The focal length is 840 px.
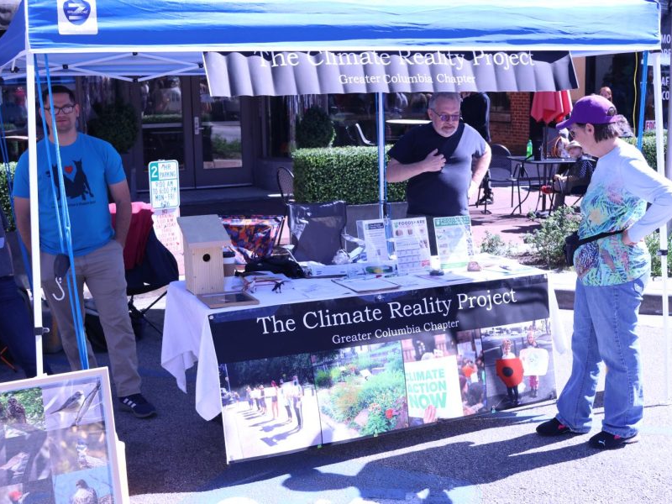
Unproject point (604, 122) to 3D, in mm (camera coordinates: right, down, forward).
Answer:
(1376, -666, 4338)

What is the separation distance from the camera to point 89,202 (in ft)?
16.1

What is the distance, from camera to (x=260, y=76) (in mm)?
4498

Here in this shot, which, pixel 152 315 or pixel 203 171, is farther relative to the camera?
pixel 203 171

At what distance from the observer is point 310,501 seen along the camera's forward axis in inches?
163

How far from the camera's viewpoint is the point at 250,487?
4283 mm

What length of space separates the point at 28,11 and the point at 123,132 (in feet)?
30.7

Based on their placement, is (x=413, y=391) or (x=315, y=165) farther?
(x=315, y=165)

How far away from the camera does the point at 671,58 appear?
7.37 metres

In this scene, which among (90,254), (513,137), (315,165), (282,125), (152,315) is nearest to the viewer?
(90,254)

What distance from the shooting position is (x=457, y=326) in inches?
191

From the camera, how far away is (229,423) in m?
4.26

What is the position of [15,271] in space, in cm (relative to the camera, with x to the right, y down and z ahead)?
(-304, 19, 799)

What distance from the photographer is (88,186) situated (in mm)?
4901

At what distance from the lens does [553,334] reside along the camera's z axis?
17.1 feet

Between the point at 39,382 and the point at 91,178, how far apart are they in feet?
5.64

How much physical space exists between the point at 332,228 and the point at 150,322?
6.04ft

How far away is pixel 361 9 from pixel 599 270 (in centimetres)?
188

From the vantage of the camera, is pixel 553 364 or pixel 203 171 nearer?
pixel 553 364

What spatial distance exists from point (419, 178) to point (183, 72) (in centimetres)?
229

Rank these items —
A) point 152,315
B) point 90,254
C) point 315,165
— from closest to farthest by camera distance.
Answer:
point 90,254, point 152,315, point 315,165

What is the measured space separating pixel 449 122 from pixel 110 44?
2380 millimetres

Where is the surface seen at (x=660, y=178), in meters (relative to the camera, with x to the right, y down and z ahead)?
(1.59, -0.36, 4.15)
